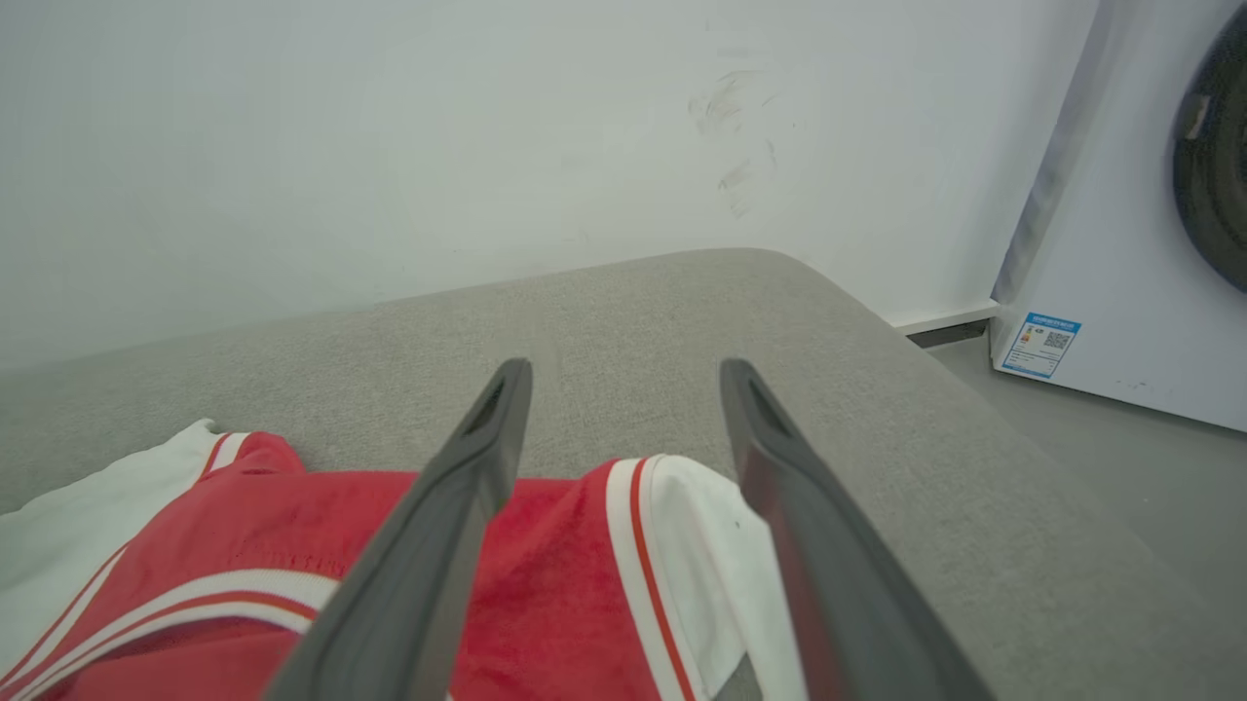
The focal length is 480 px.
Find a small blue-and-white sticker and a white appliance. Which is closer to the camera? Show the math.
Small blue-and-white sticker: pixel (1039, 343), depth ≈ 75.3 cm
White appliance: pixel (1102, 242), depth ≈ 63.7 cm
Depths: 63.7 < 75.3
Closer to the camera: white appliance
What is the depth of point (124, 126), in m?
0.452
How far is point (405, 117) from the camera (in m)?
0.509
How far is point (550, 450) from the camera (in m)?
0.266
